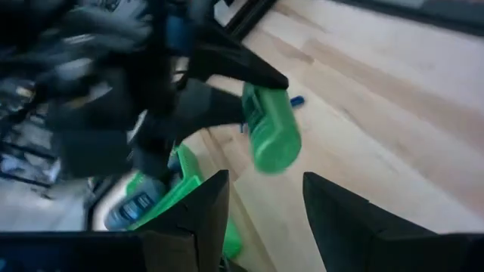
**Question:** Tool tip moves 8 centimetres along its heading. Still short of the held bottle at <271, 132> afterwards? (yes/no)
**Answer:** no

